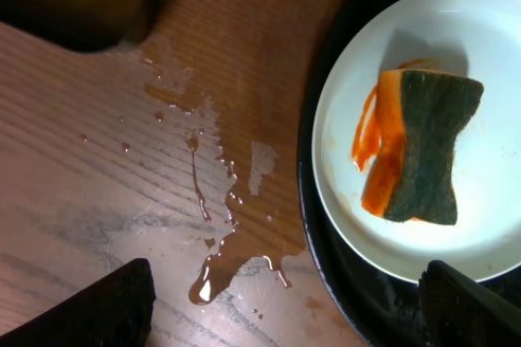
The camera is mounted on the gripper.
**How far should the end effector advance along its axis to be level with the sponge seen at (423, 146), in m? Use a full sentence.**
The approach-axis offset between the TCP and the sponge seen at (423, 146) is 0.101 m.

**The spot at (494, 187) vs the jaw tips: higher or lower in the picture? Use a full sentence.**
In the picture, the spot at (494, 187) appears higher than the jaw tips.

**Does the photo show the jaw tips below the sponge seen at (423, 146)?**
Yes.

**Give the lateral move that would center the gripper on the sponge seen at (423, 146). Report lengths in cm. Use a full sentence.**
The horizontal offset in the image from the tool tip to the sponge seen at (423, 146) is 7.5 cm to the right.

